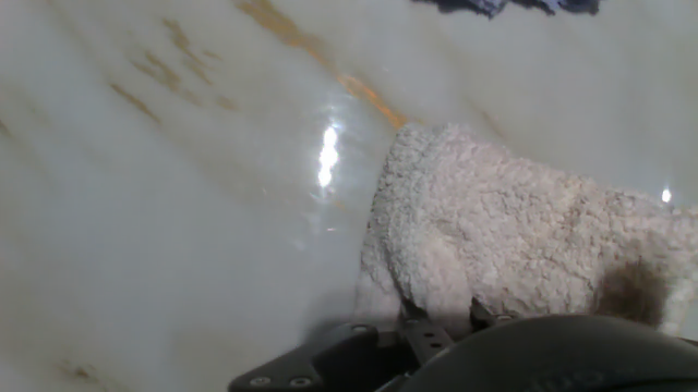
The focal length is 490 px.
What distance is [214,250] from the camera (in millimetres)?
232

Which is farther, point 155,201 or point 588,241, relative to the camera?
point 155,201

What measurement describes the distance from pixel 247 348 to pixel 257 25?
0.509ft

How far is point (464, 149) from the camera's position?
0.18 meters

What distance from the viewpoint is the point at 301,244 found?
23.4 centimetres

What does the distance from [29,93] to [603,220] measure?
0.25 metres

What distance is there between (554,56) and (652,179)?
0.259ft

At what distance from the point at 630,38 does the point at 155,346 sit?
0.915 ft

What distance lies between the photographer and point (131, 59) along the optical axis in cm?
23.7

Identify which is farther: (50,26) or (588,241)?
(50,26)

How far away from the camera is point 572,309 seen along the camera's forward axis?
16.9cm

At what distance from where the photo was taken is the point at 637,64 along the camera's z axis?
0.25m

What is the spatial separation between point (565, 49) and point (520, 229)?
0.13 m

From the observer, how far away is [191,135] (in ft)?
0.77

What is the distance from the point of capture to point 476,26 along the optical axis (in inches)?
9.85

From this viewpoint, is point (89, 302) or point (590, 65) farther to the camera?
point (590, 65)

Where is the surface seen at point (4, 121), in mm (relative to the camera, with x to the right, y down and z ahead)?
(-164, -36, 230)

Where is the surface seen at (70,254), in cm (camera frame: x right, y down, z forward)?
(-13.1, 2.6, 22.7)

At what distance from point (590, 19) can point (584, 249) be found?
0.14m

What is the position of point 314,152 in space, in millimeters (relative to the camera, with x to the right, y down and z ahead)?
(-20, -22, 239)

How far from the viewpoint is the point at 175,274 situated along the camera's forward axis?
0.23 m

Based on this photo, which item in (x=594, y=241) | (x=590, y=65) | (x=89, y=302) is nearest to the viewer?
(x=594, y=241)

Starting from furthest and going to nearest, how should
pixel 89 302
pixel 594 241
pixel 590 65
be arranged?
1. pixel 590 65
2. pixel 89 302
3. pixel 594 241
